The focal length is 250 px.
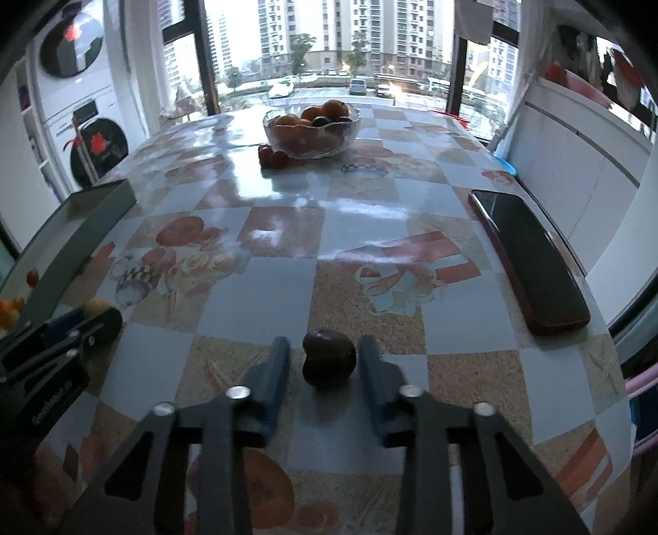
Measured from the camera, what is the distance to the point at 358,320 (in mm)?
141

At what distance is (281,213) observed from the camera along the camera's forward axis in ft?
0.681

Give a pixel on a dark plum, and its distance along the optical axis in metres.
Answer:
[329, 362], 0.108 metres

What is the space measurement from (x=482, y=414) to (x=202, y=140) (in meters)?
0.520

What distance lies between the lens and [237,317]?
0.473ft

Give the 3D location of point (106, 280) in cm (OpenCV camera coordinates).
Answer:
(-19.9, -0.1, 17.0)

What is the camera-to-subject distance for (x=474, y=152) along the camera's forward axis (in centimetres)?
30.6

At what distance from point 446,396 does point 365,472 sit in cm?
5.6

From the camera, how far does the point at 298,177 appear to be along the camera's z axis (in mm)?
248

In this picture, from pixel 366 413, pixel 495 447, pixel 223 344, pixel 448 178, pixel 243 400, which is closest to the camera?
pixel 495 447

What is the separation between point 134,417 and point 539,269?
0.297 metres

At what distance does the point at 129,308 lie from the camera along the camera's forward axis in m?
0.150

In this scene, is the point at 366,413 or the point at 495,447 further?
the point at 366,413

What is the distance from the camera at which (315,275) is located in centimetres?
16.3

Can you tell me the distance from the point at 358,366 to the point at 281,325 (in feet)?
0.161

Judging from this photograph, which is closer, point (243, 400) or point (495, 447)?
point (495, 447)

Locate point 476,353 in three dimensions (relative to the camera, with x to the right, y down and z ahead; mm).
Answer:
(89, 41, 122)

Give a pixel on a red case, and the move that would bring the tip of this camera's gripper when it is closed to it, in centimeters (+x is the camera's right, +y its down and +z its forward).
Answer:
[531,259], offset (16.6, -5.4, 2.2)

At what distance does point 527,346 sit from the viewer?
0.119 metres
